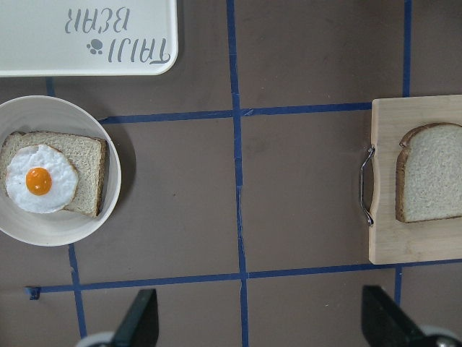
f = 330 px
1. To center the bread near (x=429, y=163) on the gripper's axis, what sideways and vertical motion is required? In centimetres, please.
Right: 25.7 cm, up: 4.5 cm.
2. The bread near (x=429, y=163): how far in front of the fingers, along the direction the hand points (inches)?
About 11.9 in.
